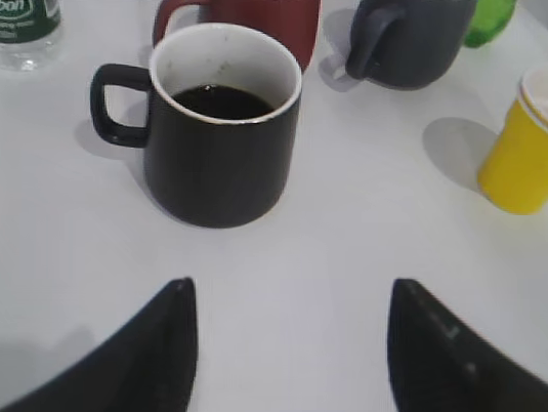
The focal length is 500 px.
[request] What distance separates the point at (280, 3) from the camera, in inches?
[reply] I'd estimate 12.5 inches.
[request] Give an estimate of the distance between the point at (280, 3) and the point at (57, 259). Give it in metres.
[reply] Roughly 0.203 metres.
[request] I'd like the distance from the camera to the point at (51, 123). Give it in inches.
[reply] Looks like 12.9 inches.
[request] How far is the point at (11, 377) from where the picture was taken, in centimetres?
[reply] About 23.5 centimetres.
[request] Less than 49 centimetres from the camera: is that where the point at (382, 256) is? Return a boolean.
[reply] True
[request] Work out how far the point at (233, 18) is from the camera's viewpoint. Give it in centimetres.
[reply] Estimated at 32.6 centimetres.
